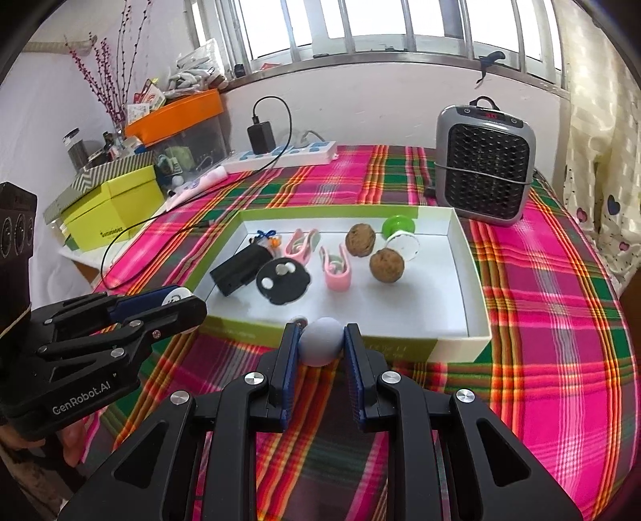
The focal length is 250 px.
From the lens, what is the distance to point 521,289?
0.565ft

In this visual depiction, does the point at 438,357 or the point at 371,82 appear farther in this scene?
the point at 371,82

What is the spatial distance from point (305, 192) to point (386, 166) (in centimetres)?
15.6

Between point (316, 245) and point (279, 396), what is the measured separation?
194mm

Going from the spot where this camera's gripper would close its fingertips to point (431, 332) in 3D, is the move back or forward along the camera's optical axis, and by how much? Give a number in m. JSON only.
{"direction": "forward", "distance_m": 0.037}

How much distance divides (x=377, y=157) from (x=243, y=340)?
1.314 ft

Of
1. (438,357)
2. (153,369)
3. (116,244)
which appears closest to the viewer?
(438,357)

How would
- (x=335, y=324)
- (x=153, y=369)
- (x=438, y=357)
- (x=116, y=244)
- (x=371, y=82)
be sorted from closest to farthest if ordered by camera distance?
(x=335, y=324), (x=438, y=357), (x=153, y=369), (x=116, y=244), (x=371, y=82)

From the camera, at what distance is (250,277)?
0.229 meters

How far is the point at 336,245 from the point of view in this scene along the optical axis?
25.2cm

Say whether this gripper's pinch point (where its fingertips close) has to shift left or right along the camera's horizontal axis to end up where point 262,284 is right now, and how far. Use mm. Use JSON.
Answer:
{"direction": "left", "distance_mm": 48}

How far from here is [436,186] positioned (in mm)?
257

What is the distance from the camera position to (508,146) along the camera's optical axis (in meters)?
0.168

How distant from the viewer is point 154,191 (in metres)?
0.444

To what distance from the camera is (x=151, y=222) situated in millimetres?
408

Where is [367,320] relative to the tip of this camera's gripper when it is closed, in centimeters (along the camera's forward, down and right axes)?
(5.7, 0.3, 3.7)

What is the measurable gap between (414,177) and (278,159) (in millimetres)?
259

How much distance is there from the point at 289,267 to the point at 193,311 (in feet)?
0.328

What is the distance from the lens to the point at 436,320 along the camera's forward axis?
0.173 metres

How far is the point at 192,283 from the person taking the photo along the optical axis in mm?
207

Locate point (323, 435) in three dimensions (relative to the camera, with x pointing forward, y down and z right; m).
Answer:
(0.130, 0.104, 0.003)

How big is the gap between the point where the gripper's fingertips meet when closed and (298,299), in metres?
0.080

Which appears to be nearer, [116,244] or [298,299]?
[298,299]

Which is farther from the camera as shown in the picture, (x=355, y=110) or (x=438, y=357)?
(x=355, y=110)

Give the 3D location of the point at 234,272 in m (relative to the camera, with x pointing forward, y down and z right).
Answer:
(0.216, 0.003, -0.077)

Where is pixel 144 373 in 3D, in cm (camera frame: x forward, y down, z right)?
(17.6, 9.9, -16.5)

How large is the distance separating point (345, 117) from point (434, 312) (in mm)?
519
